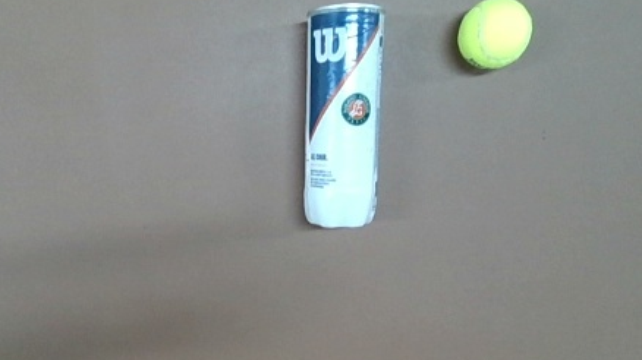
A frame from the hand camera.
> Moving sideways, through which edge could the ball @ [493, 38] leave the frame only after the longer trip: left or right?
left
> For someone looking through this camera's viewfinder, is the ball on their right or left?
right
